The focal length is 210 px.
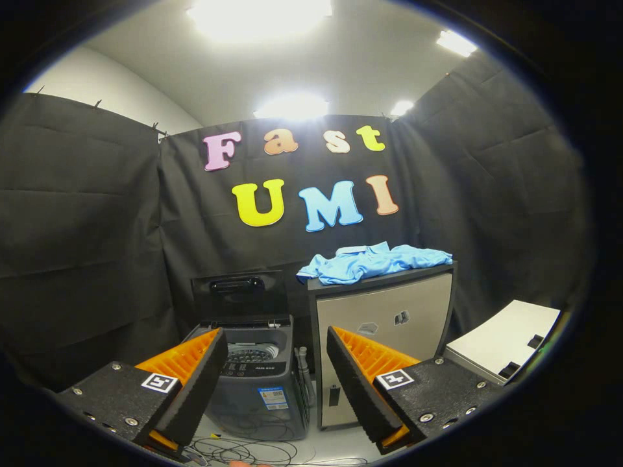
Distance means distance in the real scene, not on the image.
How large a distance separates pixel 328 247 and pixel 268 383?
0.95 metres

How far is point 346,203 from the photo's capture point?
1.32 m

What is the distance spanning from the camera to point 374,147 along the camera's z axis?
143.0cm

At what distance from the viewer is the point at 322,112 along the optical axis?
1491 mm

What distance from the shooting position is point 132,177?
2.347 feet

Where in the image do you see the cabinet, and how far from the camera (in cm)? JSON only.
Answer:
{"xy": [385, 318], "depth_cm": 46.9}

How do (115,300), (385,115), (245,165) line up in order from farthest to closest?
(385,115), (245,165), (115,300)

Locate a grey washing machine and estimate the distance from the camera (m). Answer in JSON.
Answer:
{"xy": [257, 383], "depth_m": 0.407}

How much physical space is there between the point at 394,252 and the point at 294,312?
785 mm

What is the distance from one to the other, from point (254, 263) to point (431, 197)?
122.3 centimetres

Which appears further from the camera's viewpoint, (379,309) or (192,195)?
(192,195)

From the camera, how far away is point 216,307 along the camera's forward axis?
0.71 m

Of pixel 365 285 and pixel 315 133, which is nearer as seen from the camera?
pixel 365 285

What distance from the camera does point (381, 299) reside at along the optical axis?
1.515ft

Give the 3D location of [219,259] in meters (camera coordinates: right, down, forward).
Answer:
(-0.534, 0.171, 1.154)

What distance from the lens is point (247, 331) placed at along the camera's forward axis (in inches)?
25.94

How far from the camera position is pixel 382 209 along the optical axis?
1333mm

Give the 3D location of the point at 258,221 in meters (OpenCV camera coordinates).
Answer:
(-0.316, -0.085, 1.249)

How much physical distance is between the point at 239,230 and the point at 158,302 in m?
0.67
